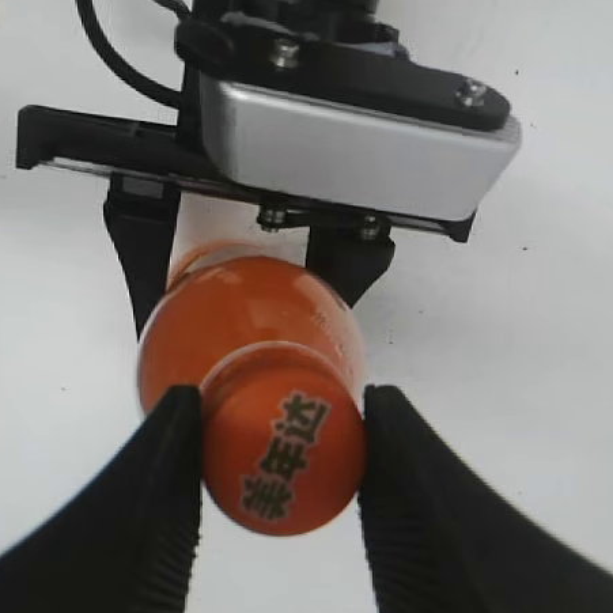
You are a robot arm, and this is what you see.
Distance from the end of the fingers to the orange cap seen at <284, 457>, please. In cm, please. ~1.1 cm
